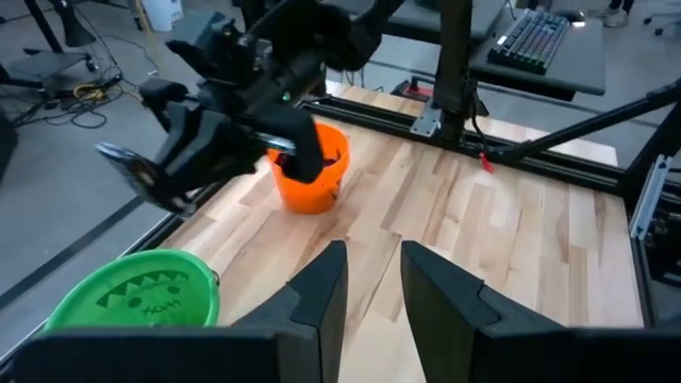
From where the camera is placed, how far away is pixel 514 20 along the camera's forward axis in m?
1.15

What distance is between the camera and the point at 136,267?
40.6 cm

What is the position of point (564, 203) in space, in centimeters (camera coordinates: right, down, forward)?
(42.4, 1.7, 65.7)

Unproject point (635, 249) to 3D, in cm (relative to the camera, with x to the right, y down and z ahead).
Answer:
(49.6, 9.3, 57.9)

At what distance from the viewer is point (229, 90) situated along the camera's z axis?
272 mm

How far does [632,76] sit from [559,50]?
2671 mm

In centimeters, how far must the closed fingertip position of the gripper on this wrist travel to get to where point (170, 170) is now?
20.2

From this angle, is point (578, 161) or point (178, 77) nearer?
point (578, 161)

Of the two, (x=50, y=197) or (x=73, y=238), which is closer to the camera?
(x=73, y=238)

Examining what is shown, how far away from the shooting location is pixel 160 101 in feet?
1.00

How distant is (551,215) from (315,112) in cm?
57.5

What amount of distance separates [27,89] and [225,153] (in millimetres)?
3389

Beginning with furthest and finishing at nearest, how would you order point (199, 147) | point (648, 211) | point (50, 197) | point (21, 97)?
point (21, 97) → point (50, 197) → point (648, 211) → point (199, 147)

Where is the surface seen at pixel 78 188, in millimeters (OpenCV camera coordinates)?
(-1486, -33, 1910)

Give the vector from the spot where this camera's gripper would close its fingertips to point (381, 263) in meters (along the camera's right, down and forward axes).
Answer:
(0.051, 0.091, 0.447)

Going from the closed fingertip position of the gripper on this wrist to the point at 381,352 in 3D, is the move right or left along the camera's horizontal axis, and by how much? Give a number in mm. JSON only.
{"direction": "right", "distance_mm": 40}

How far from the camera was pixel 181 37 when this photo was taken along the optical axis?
0.792 ft

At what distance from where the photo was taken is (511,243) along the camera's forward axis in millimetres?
587

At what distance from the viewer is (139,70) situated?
9.784 ft

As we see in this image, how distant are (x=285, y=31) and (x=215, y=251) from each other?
1.296ft

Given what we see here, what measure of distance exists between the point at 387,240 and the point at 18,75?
3.32 meters

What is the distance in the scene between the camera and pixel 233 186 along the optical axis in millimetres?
684

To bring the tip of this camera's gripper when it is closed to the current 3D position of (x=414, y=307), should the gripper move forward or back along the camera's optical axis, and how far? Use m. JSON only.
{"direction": "back", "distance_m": 0.018}

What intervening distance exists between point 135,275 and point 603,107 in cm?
313.4

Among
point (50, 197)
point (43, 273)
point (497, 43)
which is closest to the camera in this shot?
point (497, 43)

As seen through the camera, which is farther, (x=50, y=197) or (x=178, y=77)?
(x=178, y=77)

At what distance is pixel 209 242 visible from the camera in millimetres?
584
